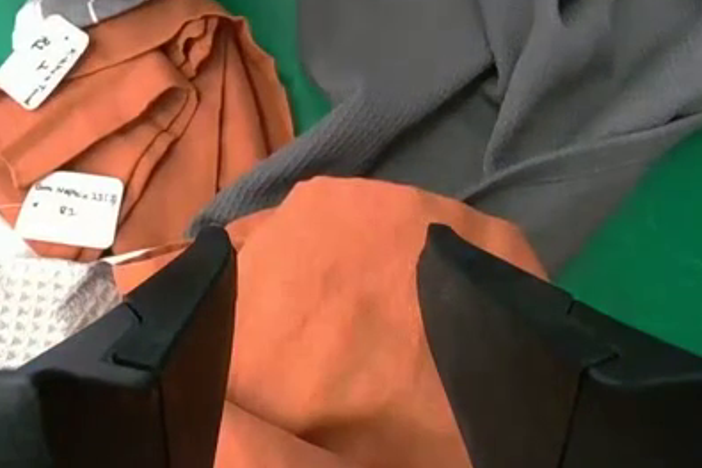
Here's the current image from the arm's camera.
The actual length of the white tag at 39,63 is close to 2.0 inches.
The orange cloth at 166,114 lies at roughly 11.7 inches from the camera.
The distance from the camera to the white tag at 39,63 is 12.2 inches.
